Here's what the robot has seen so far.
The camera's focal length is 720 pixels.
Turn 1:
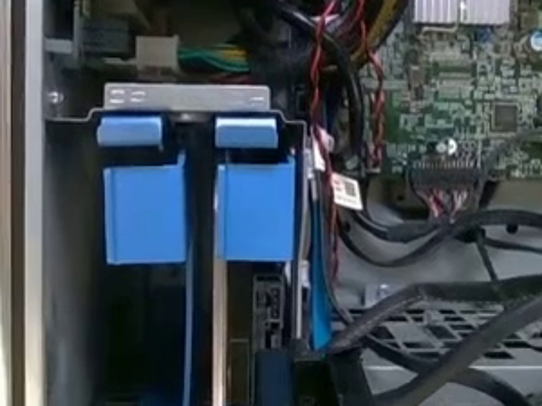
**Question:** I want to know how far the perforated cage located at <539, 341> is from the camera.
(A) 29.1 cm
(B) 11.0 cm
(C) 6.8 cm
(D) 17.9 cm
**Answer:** A

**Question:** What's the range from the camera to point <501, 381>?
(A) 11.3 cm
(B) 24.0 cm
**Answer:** B

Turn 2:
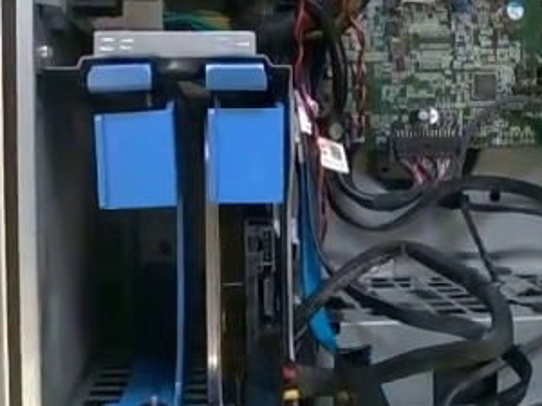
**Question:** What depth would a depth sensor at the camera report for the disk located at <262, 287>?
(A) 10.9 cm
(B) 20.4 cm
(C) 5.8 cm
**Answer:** B

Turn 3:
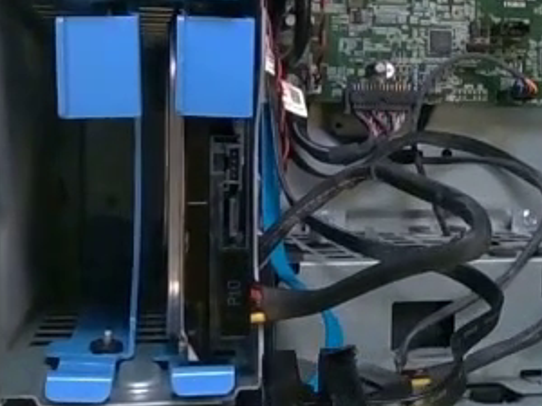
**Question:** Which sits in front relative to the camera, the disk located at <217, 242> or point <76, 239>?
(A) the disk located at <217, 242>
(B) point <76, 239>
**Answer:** A

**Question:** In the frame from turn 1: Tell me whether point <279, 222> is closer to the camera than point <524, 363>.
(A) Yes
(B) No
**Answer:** A

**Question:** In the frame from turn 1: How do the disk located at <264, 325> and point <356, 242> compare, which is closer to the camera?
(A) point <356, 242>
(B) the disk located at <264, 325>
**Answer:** B

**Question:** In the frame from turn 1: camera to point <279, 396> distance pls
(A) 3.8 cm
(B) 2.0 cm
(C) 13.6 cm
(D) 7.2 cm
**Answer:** C

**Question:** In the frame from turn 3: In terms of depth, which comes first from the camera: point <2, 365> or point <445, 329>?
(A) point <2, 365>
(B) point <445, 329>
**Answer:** A

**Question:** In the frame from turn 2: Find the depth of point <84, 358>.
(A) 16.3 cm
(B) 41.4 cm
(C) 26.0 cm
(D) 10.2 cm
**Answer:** C

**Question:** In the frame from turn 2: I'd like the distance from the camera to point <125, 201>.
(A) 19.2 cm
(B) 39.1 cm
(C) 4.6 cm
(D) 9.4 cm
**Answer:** A

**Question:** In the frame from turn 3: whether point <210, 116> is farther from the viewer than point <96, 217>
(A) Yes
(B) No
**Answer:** B

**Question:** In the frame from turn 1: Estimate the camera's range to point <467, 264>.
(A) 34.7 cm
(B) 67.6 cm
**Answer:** A

